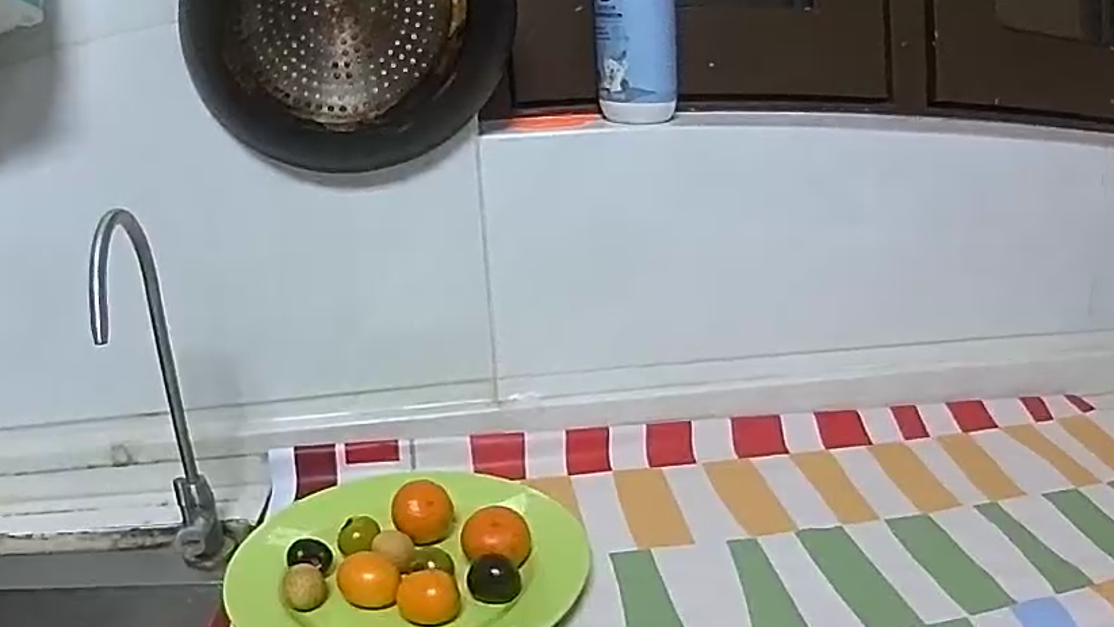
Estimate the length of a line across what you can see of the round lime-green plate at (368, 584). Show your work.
True span: about 21.5 cm
Edges: (228, 612), (586, 543)
Span in pixels = sqrt((586 - 228)^2 + (612 - 543)^2) = 365 px
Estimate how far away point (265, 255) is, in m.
0.593
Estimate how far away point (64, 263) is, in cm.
58.6
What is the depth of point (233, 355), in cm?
62.2
